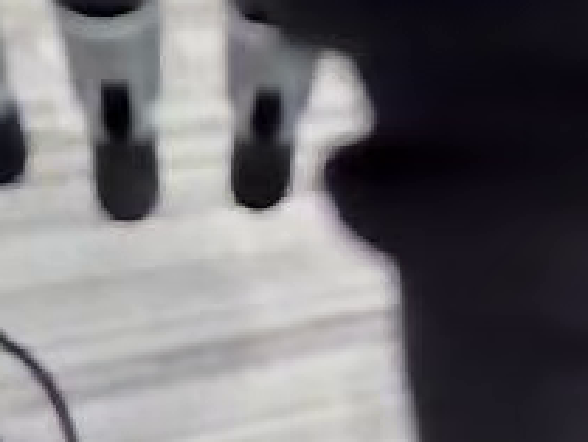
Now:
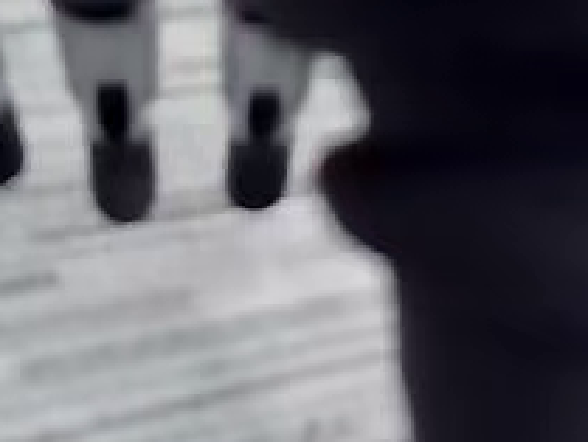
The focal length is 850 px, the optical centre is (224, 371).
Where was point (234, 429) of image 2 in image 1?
hidden
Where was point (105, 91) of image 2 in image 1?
on the gripper
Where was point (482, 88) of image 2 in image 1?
on the gripper
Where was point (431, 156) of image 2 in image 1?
on the gripper
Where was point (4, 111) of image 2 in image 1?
on the gripper
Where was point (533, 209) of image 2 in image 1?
on the gripper
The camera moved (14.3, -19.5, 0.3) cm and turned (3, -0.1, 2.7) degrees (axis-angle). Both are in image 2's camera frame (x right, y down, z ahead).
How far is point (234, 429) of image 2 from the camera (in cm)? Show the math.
In image 1: hidden, so can't triangulate
Estimated depth: about 65.6 cm
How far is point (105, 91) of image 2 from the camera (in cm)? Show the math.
In image 1: it moves with the camera, so can't triangulate
Estimated depth: about 16.4 cm
